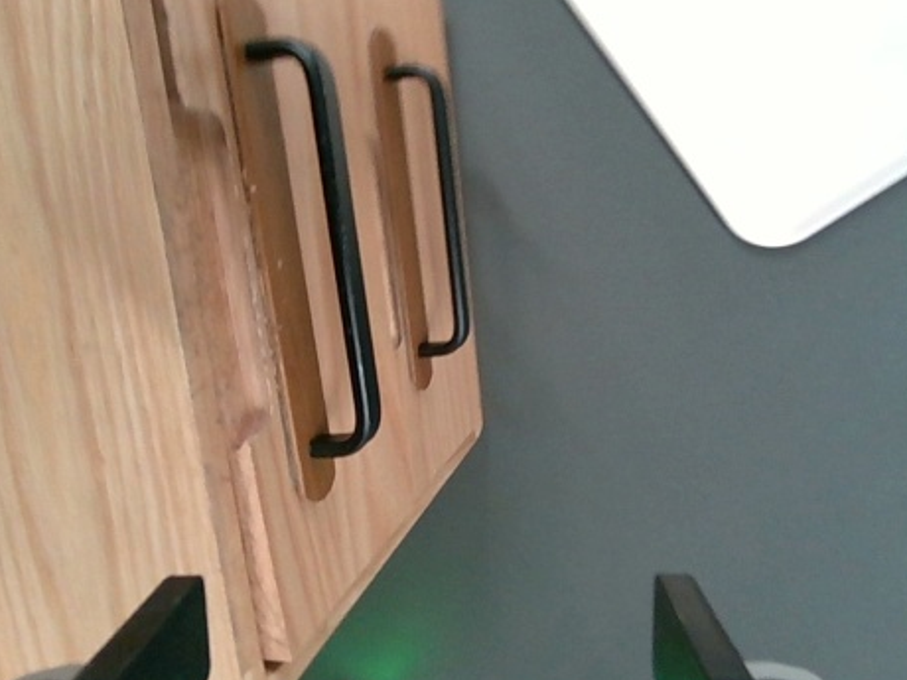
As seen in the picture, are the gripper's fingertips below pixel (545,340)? Yes.
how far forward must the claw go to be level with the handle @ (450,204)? Approx. 0.292 m.
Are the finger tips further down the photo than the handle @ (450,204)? Yes.
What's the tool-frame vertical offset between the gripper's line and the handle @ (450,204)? 0.087 m up.
